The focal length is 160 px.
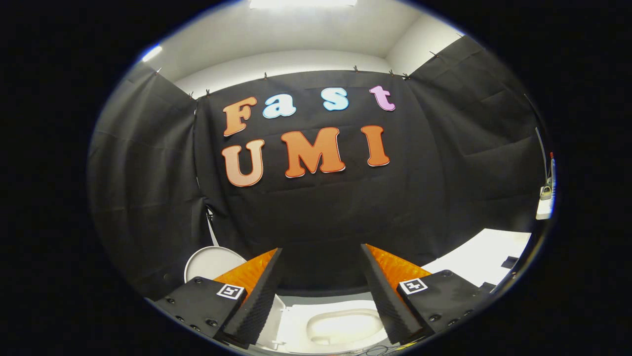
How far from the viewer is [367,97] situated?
46.10 inches

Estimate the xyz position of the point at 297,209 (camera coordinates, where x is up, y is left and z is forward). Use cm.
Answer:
(-19.4, 16.0, 108.9)

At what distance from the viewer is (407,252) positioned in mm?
1077

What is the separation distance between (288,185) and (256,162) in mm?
309

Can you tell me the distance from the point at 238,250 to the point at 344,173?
1197 millimetres

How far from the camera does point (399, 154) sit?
3.645 feet

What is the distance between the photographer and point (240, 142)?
1.10m

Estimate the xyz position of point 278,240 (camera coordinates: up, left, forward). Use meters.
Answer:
(-0.475, 0.318, 1.118)

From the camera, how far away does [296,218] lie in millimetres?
1093

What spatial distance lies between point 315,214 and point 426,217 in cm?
86.7

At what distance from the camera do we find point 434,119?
103.8 cm

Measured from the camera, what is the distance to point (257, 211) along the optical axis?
3.634 ft

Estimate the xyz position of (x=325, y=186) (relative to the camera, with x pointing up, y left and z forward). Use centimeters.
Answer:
(-1.5, -2.9, 108.1)

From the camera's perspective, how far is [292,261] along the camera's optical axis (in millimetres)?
1122

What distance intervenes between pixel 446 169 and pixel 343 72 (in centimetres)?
142.3

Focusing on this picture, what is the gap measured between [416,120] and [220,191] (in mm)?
1785

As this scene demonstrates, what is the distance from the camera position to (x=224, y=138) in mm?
1103

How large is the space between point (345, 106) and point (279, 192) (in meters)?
0.92
